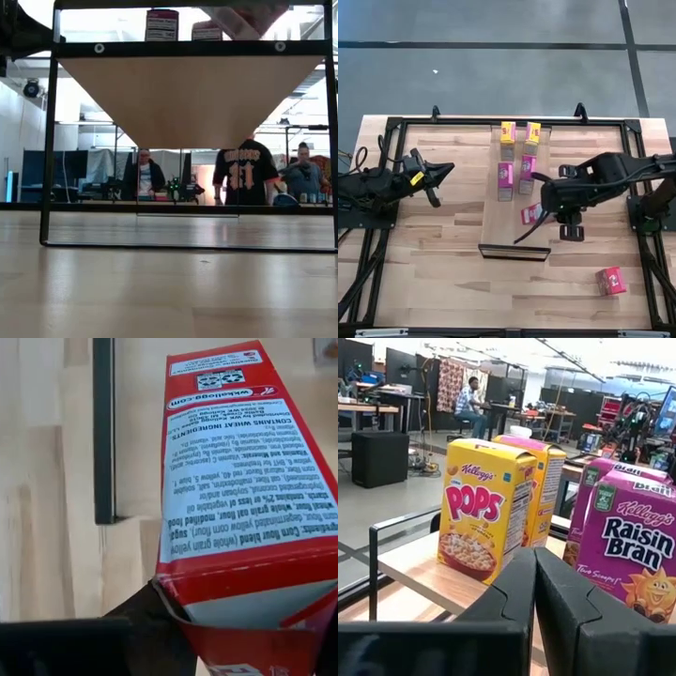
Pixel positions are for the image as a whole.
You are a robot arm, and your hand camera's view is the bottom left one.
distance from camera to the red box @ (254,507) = 0.063 m.
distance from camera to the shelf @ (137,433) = 0.234 m.
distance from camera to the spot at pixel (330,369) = 0.210 m.
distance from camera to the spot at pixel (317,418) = 0.214 m.
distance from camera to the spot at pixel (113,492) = 0.220 m.
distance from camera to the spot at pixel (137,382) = 0.232 m.
